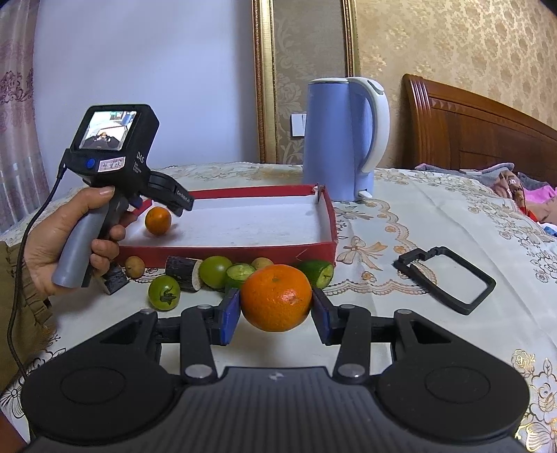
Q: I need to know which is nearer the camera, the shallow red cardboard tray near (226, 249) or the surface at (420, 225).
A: the shallow red cardboard tray near (226, 249)
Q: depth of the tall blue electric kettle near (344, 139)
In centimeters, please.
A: about 43.3 centimeters
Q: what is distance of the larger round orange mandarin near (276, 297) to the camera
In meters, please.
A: about 0.127 meters
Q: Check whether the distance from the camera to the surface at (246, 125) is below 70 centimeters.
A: nope
